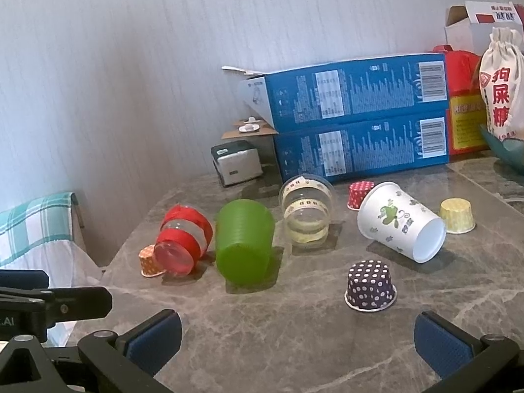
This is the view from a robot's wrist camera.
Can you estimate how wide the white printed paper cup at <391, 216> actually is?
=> Looks like 0.055 m.
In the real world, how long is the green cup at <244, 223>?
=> Roughly 0.098 m.
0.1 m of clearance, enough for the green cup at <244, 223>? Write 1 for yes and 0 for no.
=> 1
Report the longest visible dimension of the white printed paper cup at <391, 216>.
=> Maybe 0.093 m.
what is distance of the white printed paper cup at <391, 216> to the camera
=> I'd say 0.356 m.
